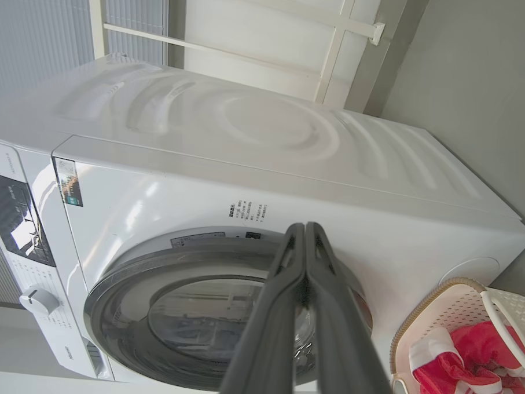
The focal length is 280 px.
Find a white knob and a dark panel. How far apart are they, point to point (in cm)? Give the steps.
White knob: at (39, 301), depth ~ 43.9 cm
Dark panel: at (13, 214), depth ~ 36.2 cm
Difference in the image plane ~ 14.4 cm
Depth difference = 43.9 - 36.2 = 7.7 cm
Total distance = sqrt(difference in the image plane**2 + depth difference**2) = sqrt(14.4**2 + 7.7**2) = 16.3 cm
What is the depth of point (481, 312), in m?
0.49
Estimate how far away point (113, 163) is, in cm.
33.5
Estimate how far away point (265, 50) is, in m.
1.15
